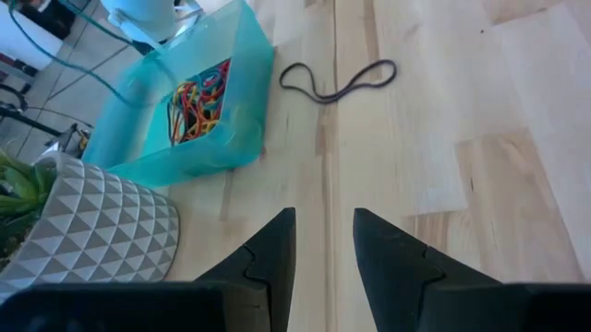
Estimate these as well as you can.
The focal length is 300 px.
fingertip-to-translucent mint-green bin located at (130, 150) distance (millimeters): 435
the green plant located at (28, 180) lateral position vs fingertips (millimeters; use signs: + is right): -228
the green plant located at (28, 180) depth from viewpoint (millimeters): 239
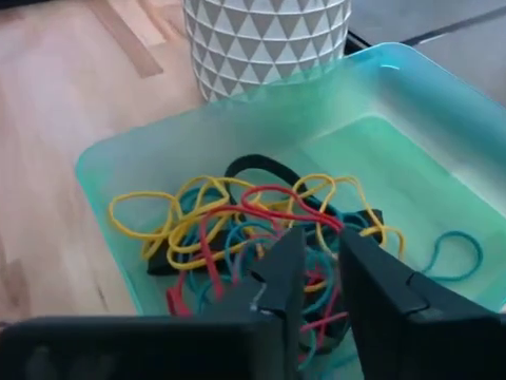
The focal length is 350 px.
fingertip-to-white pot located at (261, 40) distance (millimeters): 167
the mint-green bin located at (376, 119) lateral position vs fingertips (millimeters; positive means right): 63
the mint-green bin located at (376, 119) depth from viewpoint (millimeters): 318
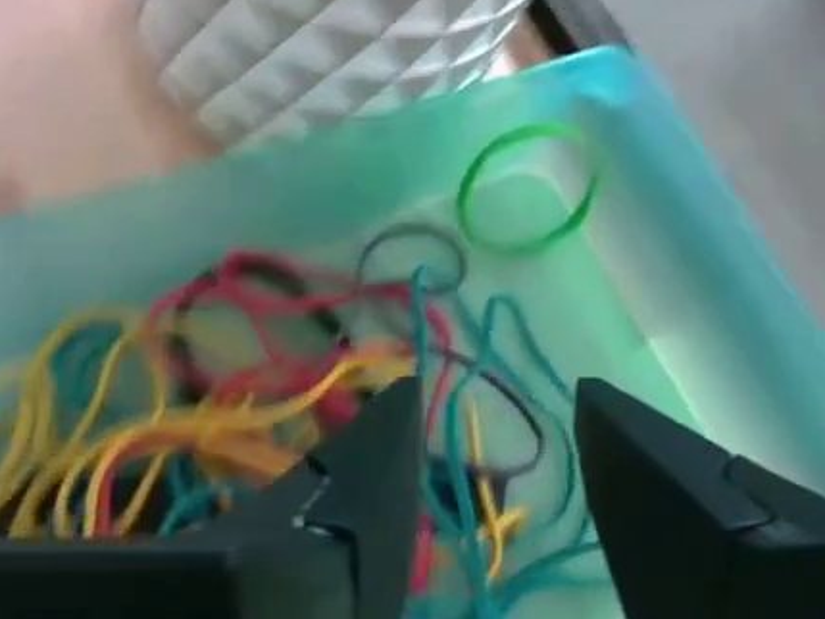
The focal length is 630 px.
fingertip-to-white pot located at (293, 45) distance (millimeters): 115
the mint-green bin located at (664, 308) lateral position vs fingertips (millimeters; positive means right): 79
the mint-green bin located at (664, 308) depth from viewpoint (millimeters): 271
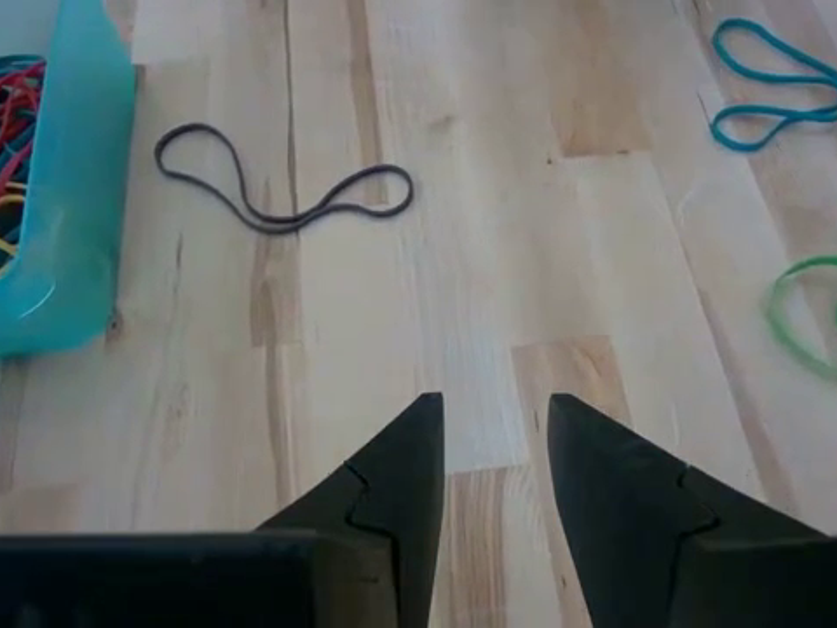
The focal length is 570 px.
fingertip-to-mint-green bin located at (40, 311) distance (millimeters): 188
